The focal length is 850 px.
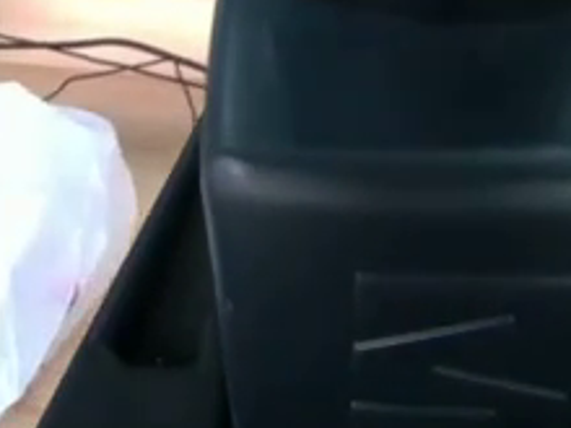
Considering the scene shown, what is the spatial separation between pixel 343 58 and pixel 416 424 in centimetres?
3.1

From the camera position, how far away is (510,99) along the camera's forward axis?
5.8cm

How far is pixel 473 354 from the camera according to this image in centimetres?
6.5

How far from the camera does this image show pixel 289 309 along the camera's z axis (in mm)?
63

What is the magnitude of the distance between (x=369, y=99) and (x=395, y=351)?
0.78 inches

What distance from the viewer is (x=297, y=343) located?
0.213 ft

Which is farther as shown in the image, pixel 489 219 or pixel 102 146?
pixel 102 146

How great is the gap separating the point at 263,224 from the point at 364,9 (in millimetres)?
19

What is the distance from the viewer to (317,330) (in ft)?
0.21

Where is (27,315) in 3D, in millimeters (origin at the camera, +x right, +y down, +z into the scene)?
(-109, 42, 370)

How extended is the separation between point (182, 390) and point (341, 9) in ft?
0.12

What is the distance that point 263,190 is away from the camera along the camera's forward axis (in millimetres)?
56

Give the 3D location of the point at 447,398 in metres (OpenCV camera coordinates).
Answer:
(0.013, 0.015, 0.068)

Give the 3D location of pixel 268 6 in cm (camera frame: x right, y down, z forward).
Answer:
(-0.1, -1.6, 6.6)

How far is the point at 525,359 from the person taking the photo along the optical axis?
6.4cm

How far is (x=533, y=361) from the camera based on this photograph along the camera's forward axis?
0.212 feet

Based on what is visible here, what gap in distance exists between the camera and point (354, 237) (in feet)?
0.19

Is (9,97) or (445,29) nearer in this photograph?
(445,29)
